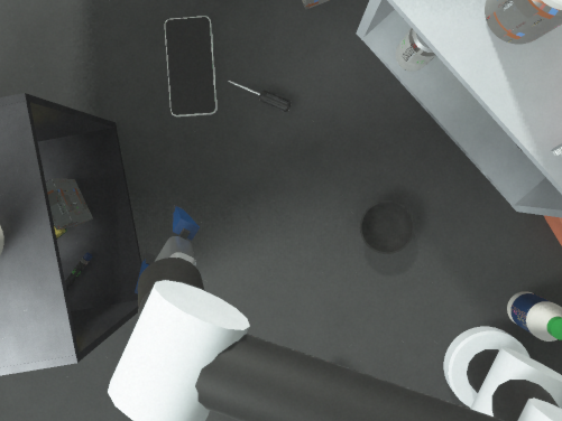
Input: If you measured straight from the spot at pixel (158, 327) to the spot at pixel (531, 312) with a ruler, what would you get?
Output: Around 57.7 cm.
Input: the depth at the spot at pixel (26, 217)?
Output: Around 60.2 cm.
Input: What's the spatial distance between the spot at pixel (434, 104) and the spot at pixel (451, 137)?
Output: Around 5.8 cm.
